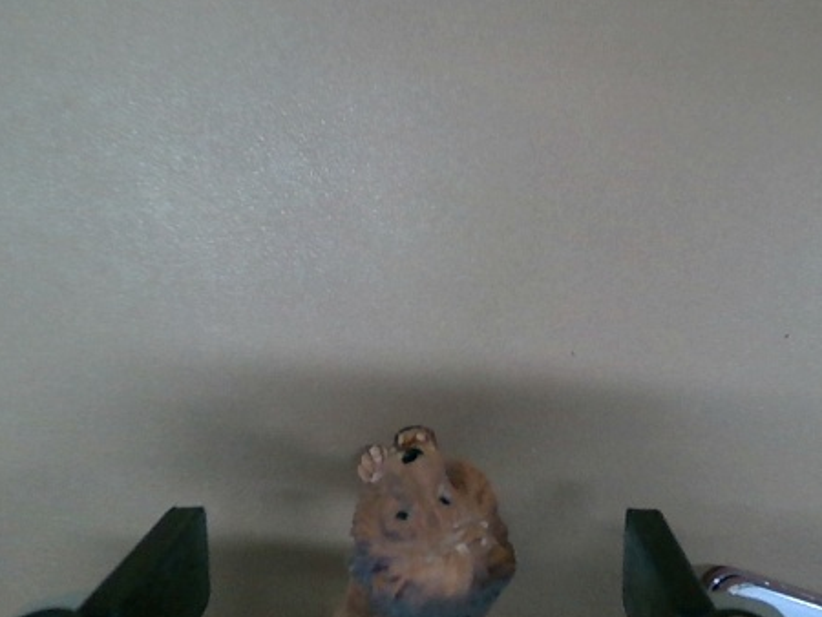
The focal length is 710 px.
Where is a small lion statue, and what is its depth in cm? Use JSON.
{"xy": [413, 561], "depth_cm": 12.6}
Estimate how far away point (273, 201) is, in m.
0.197
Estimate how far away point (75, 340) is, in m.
0.188
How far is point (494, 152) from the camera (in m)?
0.206
